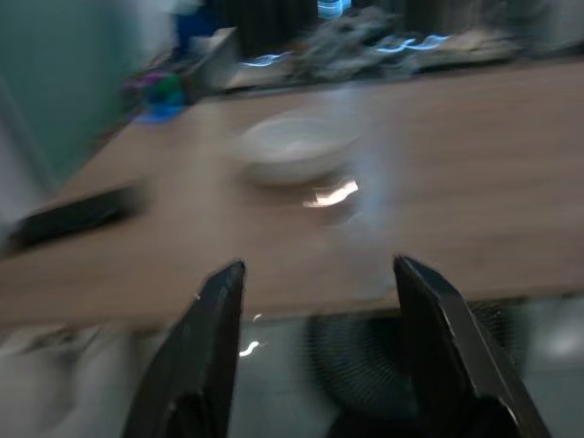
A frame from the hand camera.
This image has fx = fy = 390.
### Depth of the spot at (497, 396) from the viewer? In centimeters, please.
6.3 cm

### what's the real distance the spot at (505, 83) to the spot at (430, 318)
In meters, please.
0.828 m

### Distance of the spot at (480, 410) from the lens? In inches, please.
2.5 in

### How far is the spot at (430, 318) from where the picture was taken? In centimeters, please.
8.1 cm

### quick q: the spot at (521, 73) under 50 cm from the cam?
No

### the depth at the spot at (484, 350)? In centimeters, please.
7.0 cm

